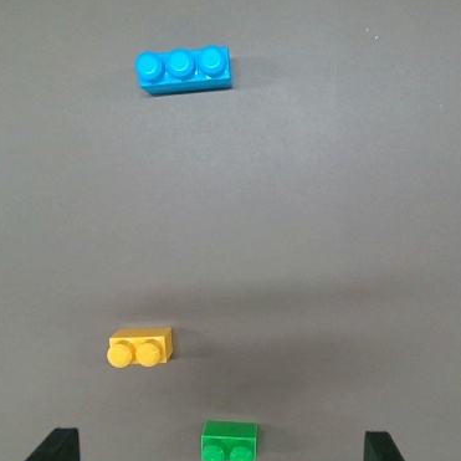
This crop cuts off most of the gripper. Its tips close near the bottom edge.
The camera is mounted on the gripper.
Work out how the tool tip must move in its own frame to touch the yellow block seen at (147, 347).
left 4.2 inches, then down 2.5 inches, then forward 13.8 inches
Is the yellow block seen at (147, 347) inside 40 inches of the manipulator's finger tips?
yes
